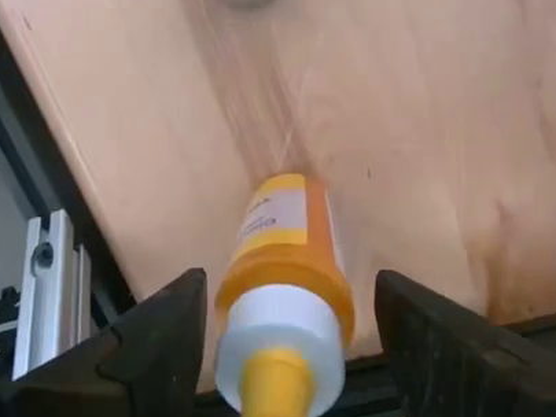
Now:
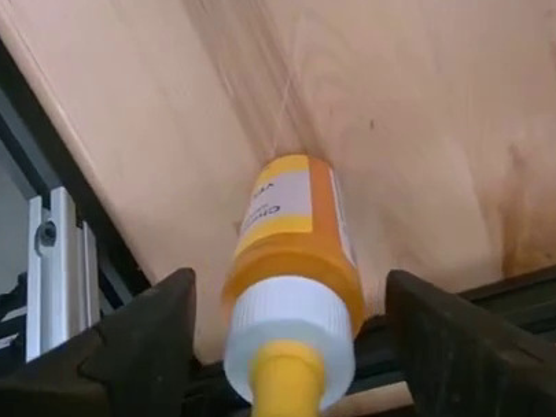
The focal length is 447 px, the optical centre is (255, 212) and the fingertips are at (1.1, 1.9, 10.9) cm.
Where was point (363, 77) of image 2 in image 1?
[362, 127]
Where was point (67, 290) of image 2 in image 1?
[60, 312]
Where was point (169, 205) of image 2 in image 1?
[165, 230]
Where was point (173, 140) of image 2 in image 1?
[175, 170]
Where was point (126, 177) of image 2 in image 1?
[126, 202]
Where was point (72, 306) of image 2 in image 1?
[63, 328]
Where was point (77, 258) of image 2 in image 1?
[72, 282]
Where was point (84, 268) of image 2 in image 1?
[78, 291]
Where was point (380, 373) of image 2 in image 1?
[360, 416]
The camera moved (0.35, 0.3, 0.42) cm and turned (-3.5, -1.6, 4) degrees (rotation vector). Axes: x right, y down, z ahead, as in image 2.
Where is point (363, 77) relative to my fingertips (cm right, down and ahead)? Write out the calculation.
Match in image 1: (362, 127)
Lens distortion: small
With the camera's turn undone = (362, 127) rotated by (3.5, 1.6, -4) degrees = (370, 90)
Parallax in y = 90 - 77 = 13 px
Pixels from centre = 90 - 212 = -122 px
Depth = (focal length × move down - pixels from centre × move ahead) / parallax = (447 × 0.3 - (-122) × 0.42) / 13 = (134.1 - (-51.24)) / 13 = 185.34 / 13 = 14.3 cm
Right of the camera = (x - centre x) × depth / focal length = (363 - 255) × 14.3 / 447 = 3.5 cm
Down from the camera = (y - centre y) × depth / focal length = (77 - 212) × 14.3 / 447 = -4.3 cm
From the fingertips = (right, down, depth) - fingertips = (3.5, -4.3, 14.3) - (1.1, 1.9, 10.9) = (2.4, -6.2, 3.4) cm
Between the fingers? no
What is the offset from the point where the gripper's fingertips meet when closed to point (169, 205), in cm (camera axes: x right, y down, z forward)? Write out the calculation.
Match in image 1: (165, 230)
Lens distortion: small
With the camera's turn undone = (165, 230) rotated by (3.5, 1.6, -4) degrees = (179, 208)
Parallax in x = 179 - 169 = 10 px
Pixels from centre = 179 - 255 = -76 px
Depth = (focal length × move right - pixels from centre × move ahead) / parallax = (447 × 0.35 - (-76) × 0.42) / 10 = (156.45 - (-31.92)) / 10 = 188.37 / 10 = 18.8 cm
Right of the camera = (x - centre x) × depth / focal length = (169 - 255) × 18.8 / 447 = -3.6 cm
Down from the camera = (y - centre y) × depth / focal length = (205 - 212) × 18.8 / 447 = -0.3 cm
From the fingertips = (right, down, depth) - fingertips = (-3.6, -0.3, 18.8) - (1.1, 1.9, 10.9) = (-4.7, -2.2, 7.9) cm
Between the fingers? no
